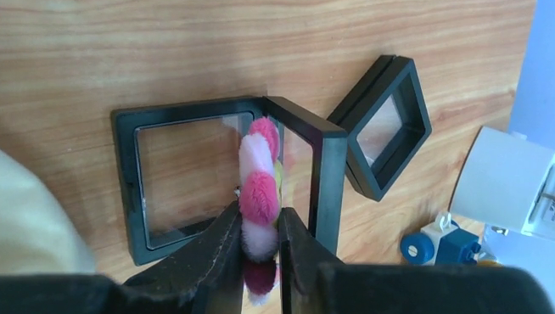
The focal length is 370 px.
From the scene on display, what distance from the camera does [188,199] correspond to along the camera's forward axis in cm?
17.7

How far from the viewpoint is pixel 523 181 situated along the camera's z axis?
32.7 cm

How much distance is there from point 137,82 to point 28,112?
0.131 ft

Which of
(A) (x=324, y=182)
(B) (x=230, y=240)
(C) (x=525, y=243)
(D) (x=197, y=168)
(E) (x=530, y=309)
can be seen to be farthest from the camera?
(C) (x=525, y=243)

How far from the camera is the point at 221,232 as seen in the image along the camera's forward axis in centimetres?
11.1

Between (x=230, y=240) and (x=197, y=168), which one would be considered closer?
(x=230, y=240)

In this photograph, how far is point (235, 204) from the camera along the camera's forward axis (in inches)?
5.70

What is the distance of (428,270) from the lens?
0.034 meters

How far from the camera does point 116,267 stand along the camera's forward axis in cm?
16.5

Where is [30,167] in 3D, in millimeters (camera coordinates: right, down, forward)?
(-91, 4, 132)

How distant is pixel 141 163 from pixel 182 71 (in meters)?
0.043

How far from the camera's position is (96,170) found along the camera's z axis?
0.483ft

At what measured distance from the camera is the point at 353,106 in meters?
0.218

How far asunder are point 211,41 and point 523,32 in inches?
13.44

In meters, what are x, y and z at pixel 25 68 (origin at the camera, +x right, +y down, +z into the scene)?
(-0.086, -0.030, 0.124)

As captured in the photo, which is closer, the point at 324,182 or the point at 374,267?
the point at 374,267

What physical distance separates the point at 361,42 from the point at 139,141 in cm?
14.3

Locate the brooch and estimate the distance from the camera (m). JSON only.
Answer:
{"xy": [260, 194], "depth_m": 0.112}
